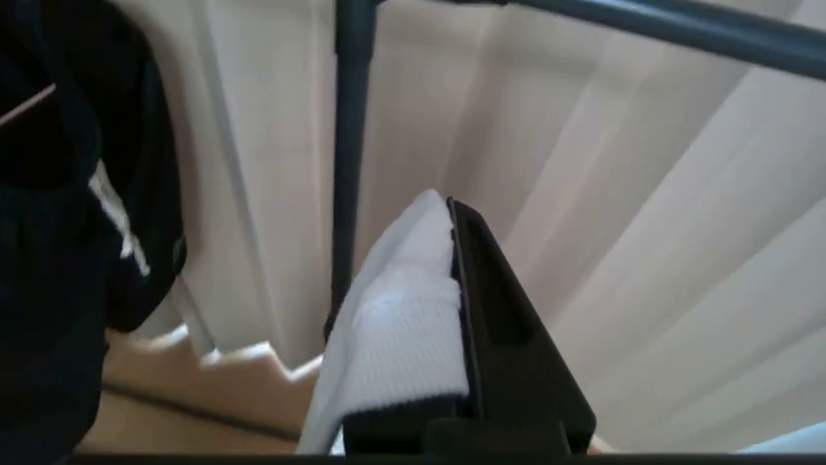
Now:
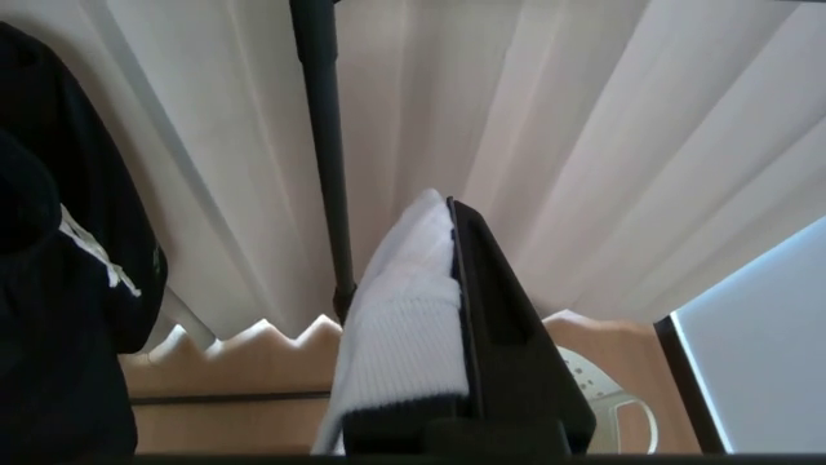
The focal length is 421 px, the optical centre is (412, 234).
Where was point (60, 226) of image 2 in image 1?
[90, 179]
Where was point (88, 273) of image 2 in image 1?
[106, 240]
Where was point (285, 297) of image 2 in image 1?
[292, 324]
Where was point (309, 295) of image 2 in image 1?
[315, 326]
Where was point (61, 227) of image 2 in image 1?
[91, 182]
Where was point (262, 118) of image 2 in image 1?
[314, 138]
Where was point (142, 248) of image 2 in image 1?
[167, 232]
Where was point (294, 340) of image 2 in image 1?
[290, 373]
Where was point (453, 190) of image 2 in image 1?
hidden
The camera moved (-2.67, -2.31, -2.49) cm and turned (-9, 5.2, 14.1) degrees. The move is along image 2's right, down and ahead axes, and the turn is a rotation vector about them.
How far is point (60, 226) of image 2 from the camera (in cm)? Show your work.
Same point in image 1: (90, 179)
Lens distortion: too large to triangulate
Estimated depth: about 40.7 cm
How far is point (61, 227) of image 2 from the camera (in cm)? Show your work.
Same point in image 1: (91, 182)
Lens distortion: too large to triangulate
Estimated depth: about 42.0 cm
